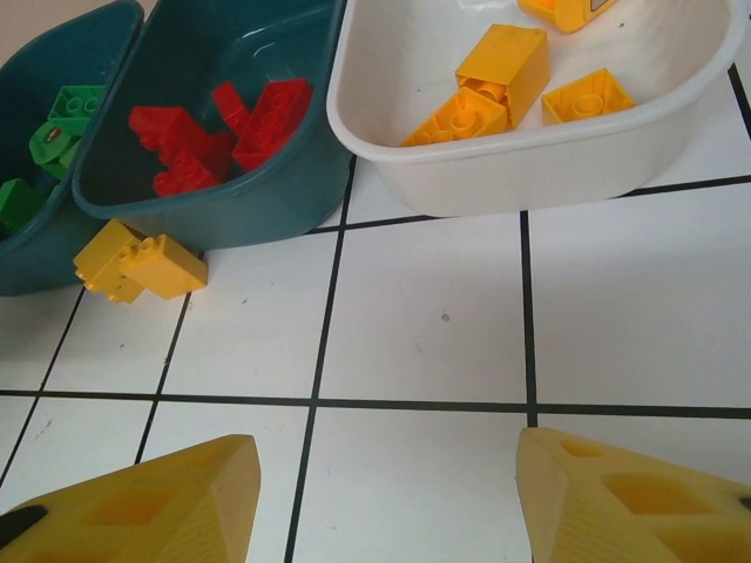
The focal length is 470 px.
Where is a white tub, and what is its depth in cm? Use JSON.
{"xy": [528, 177], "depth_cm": 19.2}
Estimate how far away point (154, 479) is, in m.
0.07
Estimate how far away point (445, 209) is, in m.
0.23
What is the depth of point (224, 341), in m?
0.26
